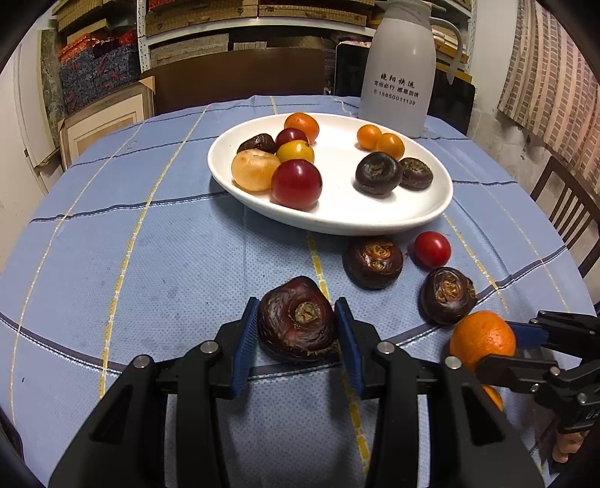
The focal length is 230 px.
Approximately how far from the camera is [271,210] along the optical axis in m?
0.14

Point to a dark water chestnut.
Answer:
(296, 321)

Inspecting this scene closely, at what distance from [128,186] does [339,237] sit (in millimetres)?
261

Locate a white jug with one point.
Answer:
[398, 64]

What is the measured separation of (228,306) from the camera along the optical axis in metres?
0.14

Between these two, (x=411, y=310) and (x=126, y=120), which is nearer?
(x=411, y=310)

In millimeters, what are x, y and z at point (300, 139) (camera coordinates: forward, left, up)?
(222, -4, 112)

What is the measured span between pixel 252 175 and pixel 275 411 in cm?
16.6

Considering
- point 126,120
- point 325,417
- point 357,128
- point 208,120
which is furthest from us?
point 126,120

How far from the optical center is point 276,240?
176mm

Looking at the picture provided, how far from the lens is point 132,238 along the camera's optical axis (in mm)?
172

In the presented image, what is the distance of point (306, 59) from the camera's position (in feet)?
2.71

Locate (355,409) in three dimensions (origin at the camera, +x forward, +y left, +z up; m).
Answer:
(0.099, -0.032, -0.088)

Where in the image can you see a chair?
(569, 217)

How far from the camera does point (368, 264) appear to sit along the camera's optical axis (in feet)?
0.47

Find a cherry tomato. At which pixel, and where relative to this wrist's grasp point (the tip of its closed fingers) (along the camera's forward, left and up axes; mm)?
(431,249), offset (21, -101, 33)

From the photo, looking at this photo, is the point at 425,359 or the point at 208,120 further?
the point at 208,120

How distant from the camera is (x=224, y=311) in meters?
0.14

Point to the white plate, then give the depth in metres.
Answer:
[338, 225], 0.136 metres

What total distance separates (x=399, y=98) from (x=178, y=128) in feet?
1.34

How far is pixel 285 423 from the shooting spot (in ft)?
0.31

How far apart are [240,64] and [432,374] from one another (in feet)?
3.87
